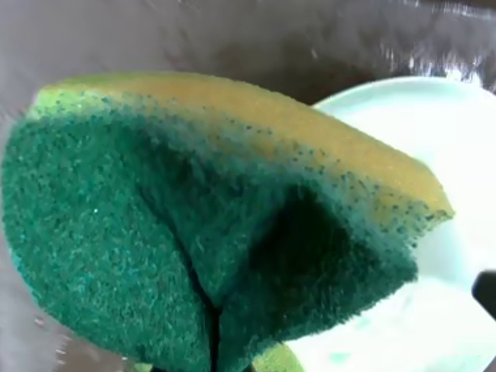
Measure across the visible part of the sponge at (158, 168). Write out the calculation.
Actual span ≈ 6.0 cm
Edges: (63, 82), (332, 326)
Span in pixels = √((332 - 63)² + (326 - 82)²) = 363 px
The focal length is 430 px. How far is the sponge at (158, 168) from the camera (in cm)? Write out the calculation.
Distance from the camera = focal length × actual span / span in pixels = 430 × 6.0 / 363 = 7.1 cm
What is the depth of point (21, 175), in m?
0.071
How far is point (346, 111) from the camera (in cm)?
16.1
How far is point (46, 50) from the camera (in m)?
0.132
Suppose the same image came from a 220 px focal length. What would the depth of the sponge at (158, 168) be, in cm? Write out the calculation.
Distance from the camera = focal length × actual span / span in pixels = 220 × 6.0 / 363 = 3.6 cm
